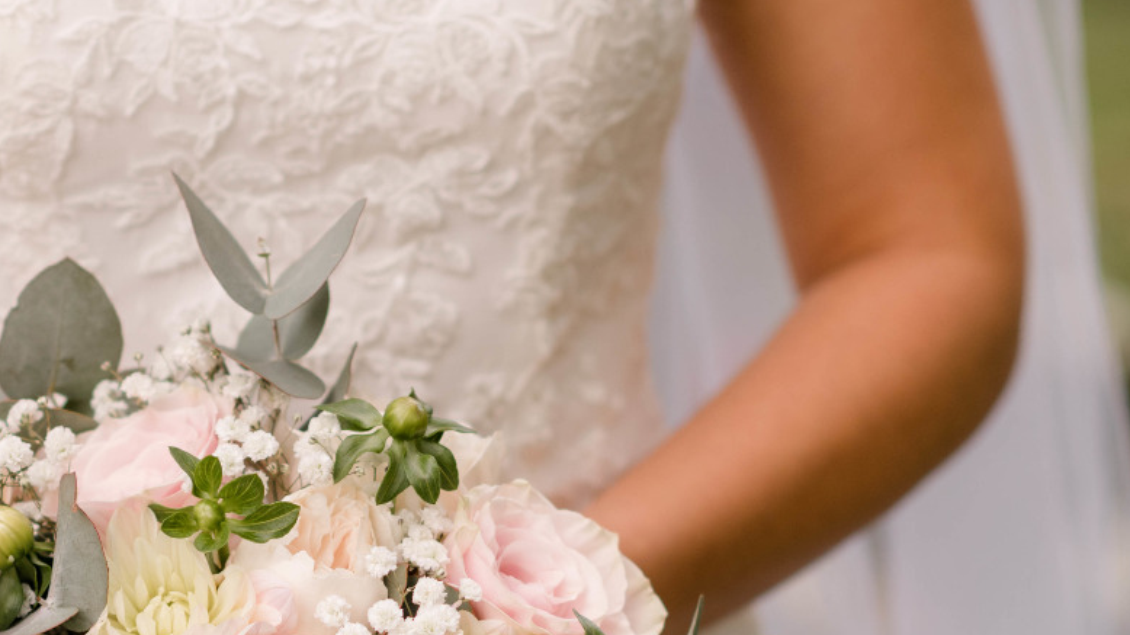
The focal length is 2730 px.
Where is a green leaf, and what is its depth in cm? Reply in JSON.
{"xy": [76, 558], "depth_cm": 78.0}
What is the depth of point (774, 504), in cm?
100.9
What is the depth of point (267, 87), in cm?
96.7
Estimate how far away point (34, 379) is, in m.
0.87
